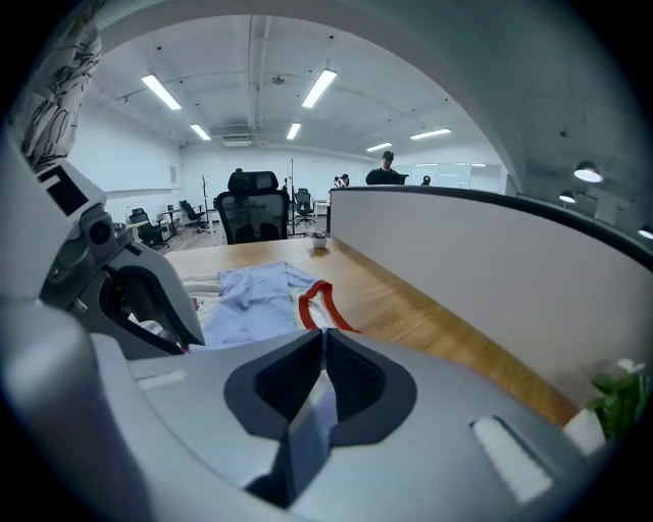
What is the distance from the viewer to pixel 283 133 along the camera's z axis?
454.0cm

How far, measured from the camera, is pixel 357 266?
476 millimetres

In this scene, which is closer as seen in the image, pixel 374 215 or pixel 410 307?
pixel 410 307

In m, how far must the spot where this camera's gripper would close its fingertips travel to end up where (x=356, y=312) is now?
0.200

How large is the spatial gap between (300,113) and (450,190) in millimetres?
5211

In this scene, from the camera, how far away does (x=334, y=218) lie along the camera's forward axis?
77.7 cm

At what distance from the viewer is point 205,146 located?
12.667ft

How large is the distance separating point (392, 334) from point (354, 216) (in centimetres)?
46.6

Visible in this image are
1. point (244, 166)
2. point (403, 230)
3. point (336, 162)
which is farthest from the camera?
point (336, 162)

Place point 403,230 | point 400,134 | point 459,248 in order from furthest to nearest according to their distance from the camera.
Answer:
point 400,134
point 403,230
point 459,248

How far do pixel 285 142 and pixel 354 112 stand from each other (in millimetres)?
2646

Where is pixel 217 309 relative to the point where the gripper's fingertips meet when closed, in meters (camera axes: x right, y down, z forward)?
(-0.207, 0.053, 0.151)

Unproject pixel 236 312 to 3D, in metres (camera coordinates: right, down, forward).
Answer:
(-0.169, 0.107, 0.254)

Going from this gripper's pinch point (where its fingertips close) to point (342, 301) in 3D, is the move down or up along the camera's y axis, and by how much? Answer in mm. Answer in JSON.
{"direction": "down", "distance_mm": 44}

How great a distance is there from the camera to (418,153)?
4.020 metres

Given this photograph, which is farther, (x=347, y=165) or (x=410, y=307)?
(x=347, y=165)

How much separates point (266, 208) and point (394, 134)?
5.604m

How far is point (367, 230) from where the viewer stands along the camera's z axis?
1.742ft

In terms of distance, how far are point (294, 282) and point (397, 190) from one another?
36.5 cm

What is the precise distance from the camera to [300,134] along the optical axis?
4576 mm

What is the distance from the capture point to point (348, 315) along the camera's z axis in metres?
0.278

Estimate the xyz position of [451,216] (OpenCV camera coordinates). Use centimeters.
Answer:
(25.3, -7.9, 26.0)

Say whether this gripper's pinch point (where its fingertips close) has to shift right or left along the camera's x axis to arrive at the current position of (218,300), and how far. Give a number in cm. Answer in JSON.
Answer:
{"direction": "left", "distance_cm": 22.3}

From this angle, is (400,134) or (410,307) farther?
(400,134)

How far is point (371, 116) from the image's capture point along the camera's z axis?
11.364 ft

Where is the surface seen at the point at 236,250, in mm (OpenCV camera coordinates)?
(-363, -21, 567)

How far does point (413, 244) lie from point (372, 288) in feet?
0.500
